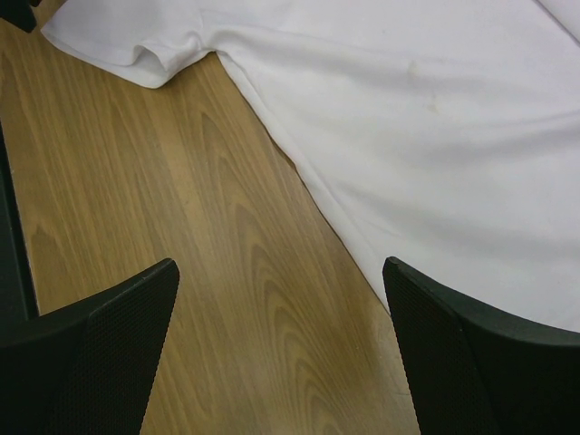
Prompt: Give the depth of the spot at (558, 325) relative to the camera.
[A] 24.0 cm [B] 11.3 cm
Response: [A]

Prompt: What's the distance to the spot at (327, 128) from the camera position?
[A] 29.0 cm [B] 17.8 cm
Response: [A]

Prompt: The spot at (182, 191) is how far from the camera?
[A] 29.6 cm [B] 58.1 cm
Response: [A]

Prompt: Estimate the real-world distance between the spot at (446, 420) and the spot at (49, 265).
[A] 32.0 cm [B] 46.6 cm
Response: [A]

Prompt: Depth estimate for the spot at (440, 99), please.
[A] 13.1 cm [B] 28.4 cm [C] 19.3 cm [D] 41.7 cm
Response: [B]

